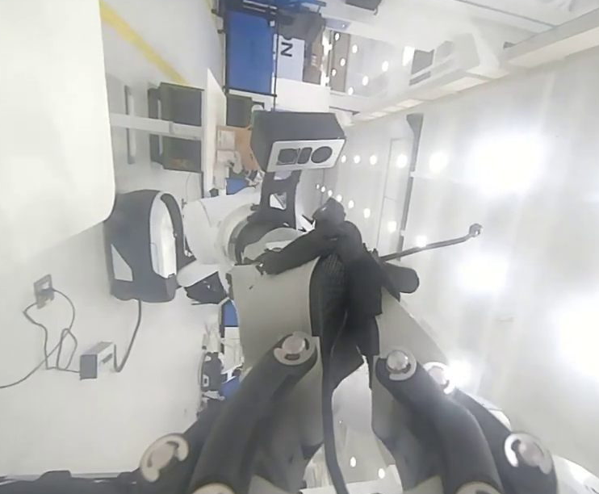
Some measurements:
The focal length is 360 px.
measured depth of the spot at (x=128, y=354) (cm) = 267.6
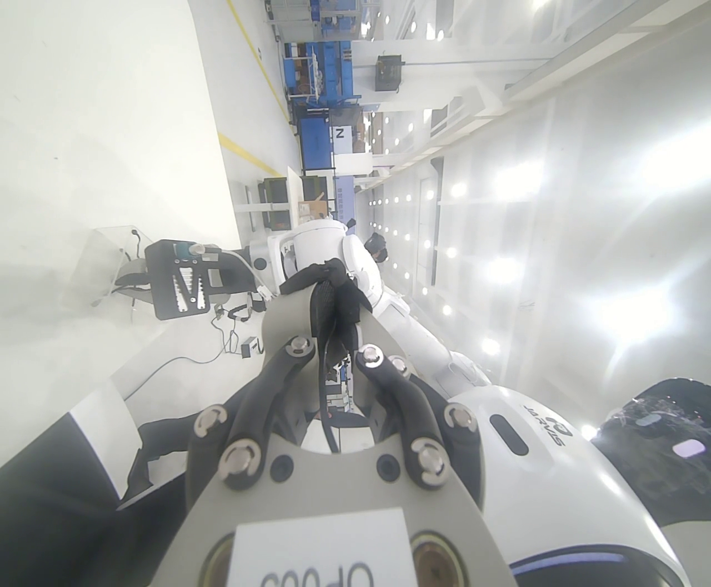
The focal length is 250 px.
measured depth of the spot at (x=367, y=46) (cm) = 463.5
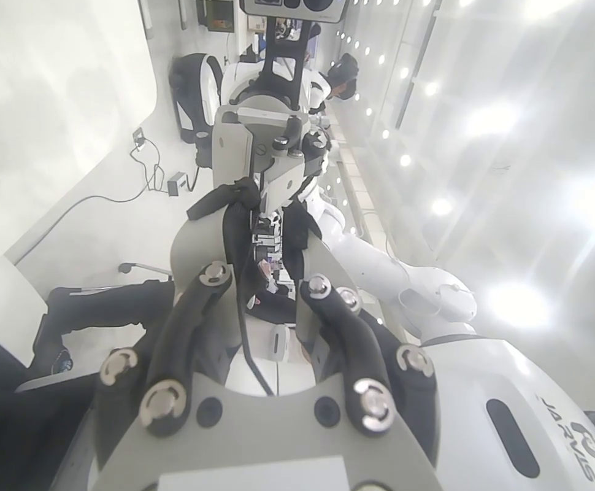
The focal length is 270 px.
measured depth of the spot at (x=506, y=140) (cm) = 400.3
